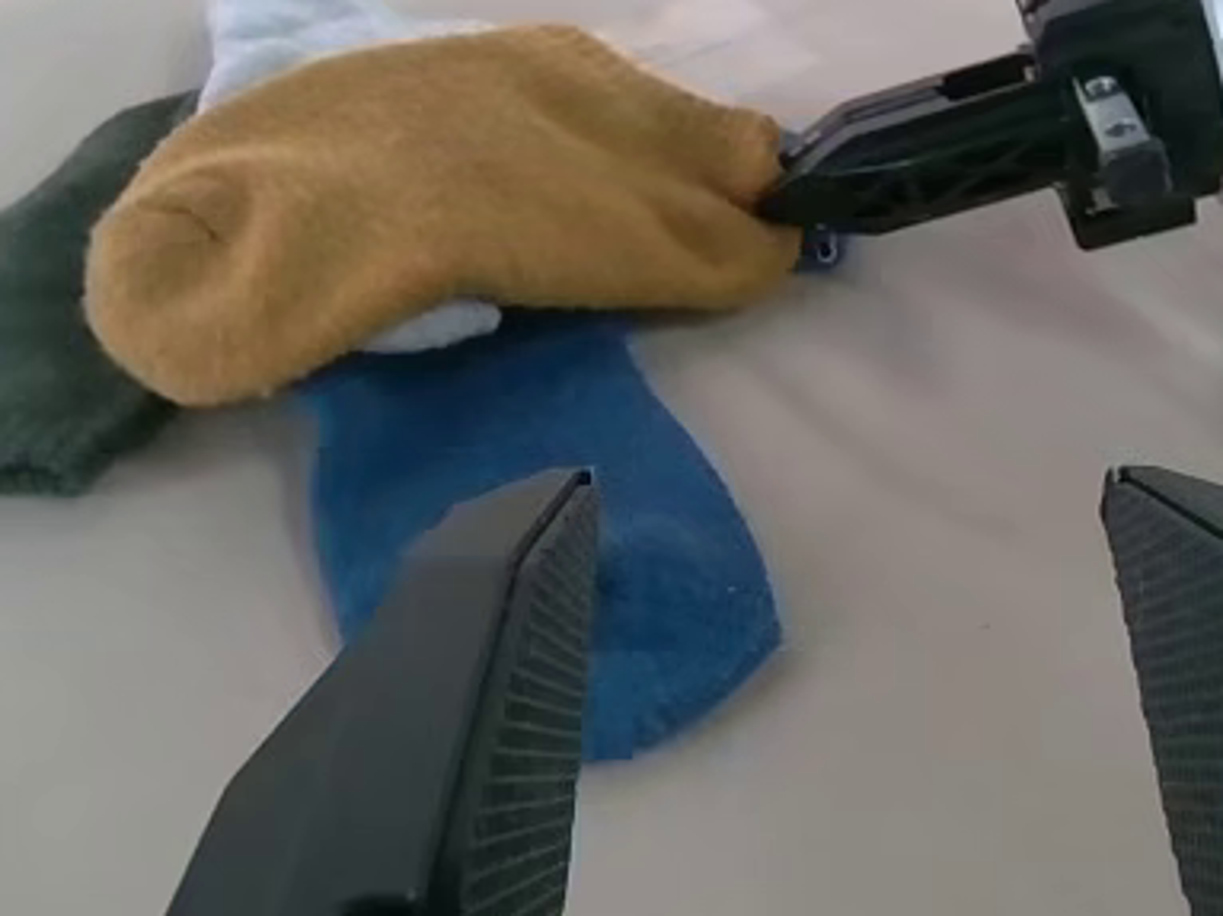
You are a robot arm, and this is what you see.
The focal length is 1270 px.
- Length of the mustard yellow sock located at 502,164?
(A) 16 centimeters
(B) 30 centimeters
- A
